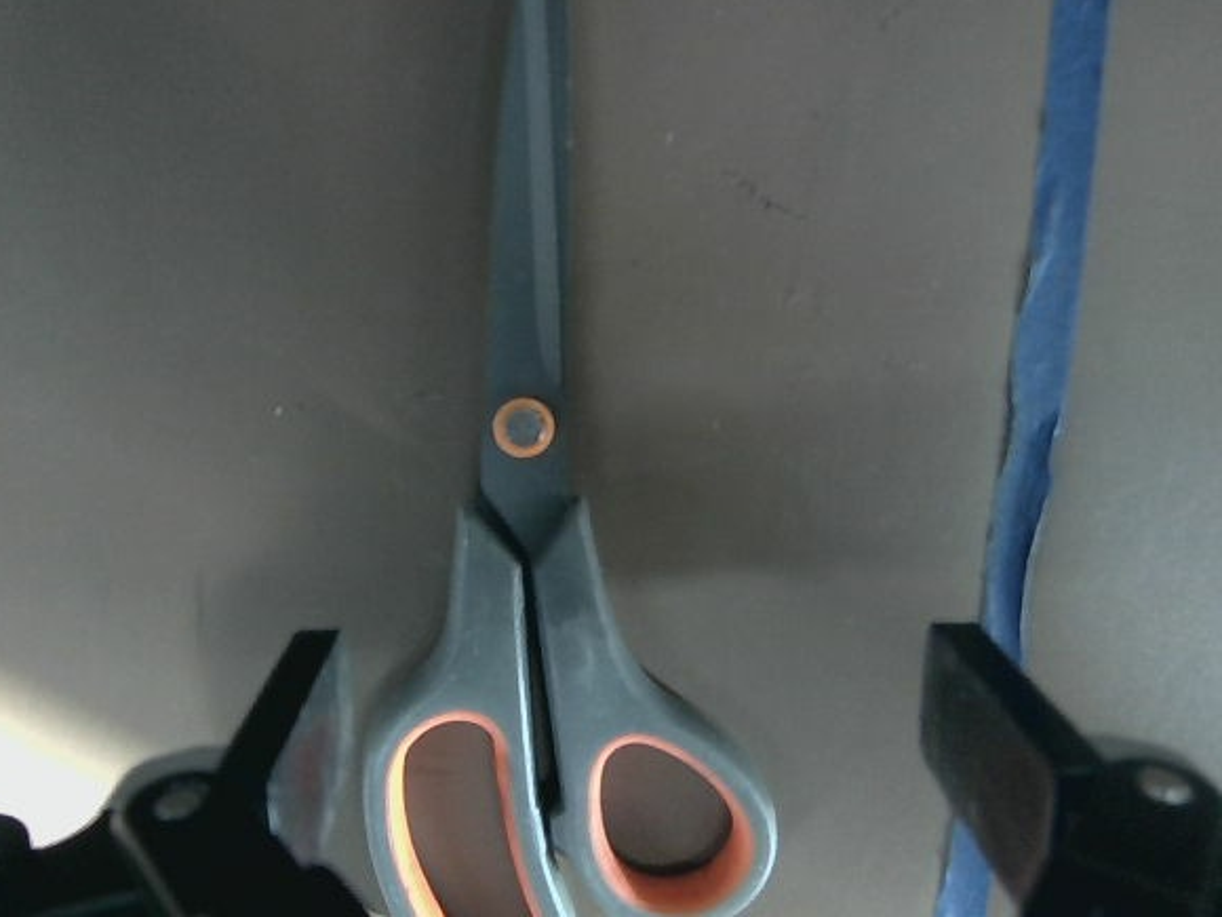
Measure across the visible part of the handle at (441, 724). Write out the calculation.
Physical size ≈ 3.2 cm
Edges: (367, 736), (530, 711)
Size in the image = √((530 − 367)² + (736 − 711)²) = 165 px
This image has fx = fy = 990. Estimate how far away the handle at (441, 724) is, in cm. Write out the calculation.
Distance from the camera = focal length × physical size / size in the image = 990 × 3.2 / 165 = 19.2 cm
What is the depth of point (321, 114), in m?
0.163
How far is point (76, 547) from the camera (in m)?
0.181
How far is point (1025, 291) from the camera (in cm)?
17.5
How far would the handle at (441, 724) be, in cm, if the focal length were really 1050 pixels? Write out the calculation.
Distance from the camera = focal length × physical size / size in the image = 1050 × 3.2 / 165 = 20.4 cm
